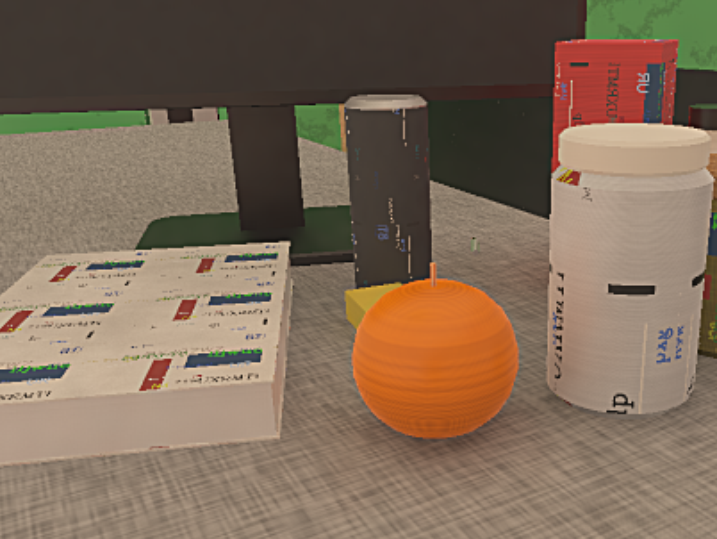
Work out how far the book near (100, 363) is from the camera's viewpoint. In cm, please. Format: JSON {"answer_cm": 39.0}
Range to pixel (79, 456), in cm? Format: JSON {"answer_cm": 36.4}
What distance is pixel (637, 84) from the camera at, in cm? Format: JSON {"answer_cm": 46.8}
Is pixel (202, 136) in excess of 300 centimeters from the lens? Format: JSON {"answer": false}
How far is pixel (125, 136) from me, looking through this camera, in cm? Format: JSON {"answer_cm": 142.8}
which one is more distant pixel (330, 252) or pixel (425, 161)
Format: JSON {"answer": "pixel (330, 252)"}
Range to pixel (564, 297), in cm? Format: JSON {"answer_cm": 35.5}
